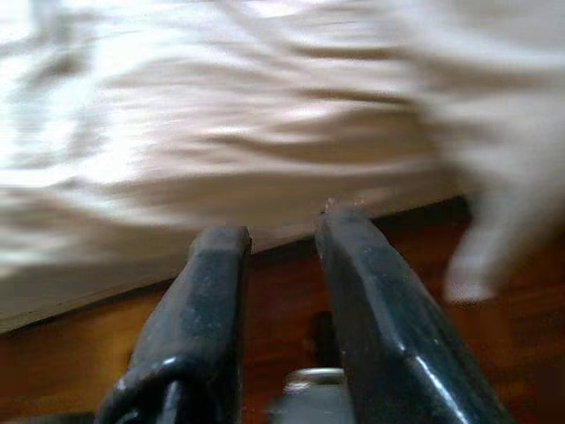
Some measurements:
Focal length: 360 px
Depth estimate for the spot at pixel <196, 144>, please.
0.265 metres
If I drew a straight line from the spot at pixel <294, 172> to the spot at pixel <485, 384>, how long would it be?
0.224 metres
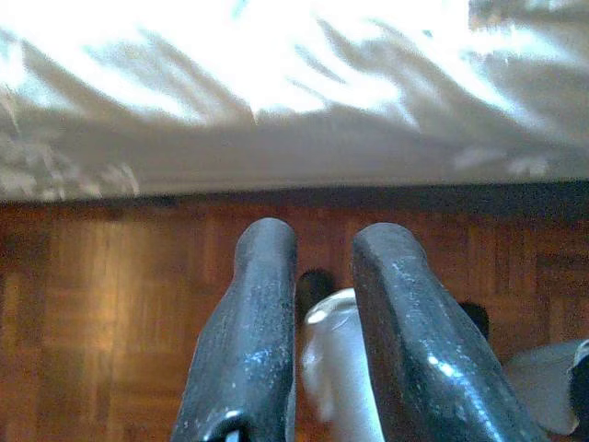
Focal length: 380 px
Depth estimate for the spot at pixel <333, 219>, please.
0.704 metres
If I drew a straight line from the spot at pixel <547, 102> to the spot at pixel <333, 219>, how long would it be?
0.465 metres
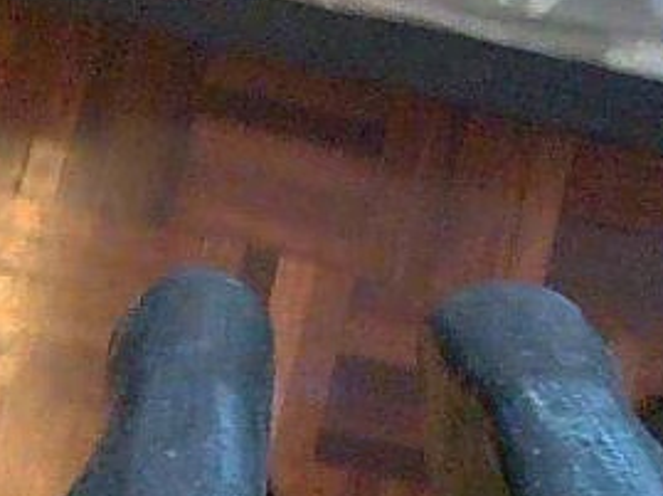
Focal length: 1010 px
Depth estimate for the spot at pixel <555, 317>, please.
0.090 metres
If I drew a straight line from the spot at pixel <622, 40> to the spot at pixel <600, 423>, how long would it be?
0.434 metres
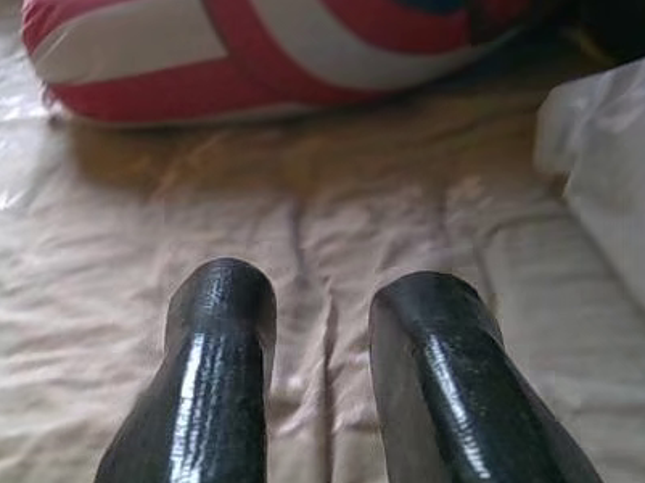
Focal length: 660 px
Depth estimate for the spot at pixel <73, 174>, please.
0.738 metres
If I drew a straight line from the spot at pixel <386, 95> to the spot at pixel <73, 174>, how long would it be?
0.369 metres
